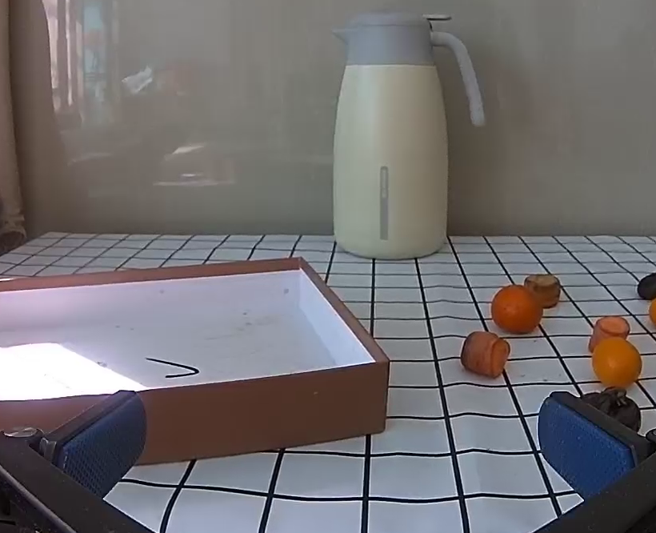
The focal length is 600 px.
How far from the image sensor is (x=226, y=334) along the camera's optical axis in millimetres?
467

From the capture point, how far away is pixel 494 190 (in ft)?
2.51

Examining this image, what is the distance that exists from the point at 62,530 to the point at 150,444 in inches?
9.64

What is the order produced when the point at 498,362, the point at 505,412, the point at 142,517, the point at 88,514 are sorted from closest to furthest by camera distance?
the point at 88,514 < the point at 142,517 < the point at 505,412 < the point at 498,362

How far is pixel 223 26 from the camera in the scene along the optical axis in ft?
2.43

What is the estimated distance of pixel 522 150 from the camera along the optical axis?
2.450 ft

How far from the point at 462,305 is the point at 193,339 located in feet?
0.77

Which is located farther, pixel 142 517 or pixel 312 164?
pixel 312 164

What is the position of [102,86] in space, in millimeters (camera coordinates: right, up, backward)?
(-318, 250, -775)

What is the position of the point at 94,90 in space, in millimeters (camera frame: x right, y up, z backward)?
(-331, 246, -778)

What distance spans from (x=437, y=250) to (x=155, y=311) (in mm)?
338

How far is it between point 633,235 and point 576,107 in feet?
0.62

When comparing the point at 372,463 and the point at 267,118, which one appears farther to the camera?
the point at 267,118

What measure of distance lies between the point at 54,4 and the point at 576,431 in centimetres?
87.9

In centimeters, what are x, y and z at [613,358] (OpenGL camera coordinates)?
(18.7, -6.2, -35.9)

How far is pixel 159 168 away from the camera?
0.80 metres

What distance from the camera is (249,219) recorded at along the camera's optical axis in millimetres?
806

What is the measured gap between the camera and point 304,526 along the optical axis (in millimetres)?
259

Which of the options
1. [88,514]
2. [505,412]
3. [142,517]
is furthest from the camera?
[505,412]

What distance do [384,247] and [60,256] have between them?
396 millimetres

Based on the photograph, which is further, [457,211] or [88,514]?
[457,211]

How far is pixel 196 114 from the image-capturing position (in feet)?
2.54

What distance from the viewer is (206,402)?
0.985 feet
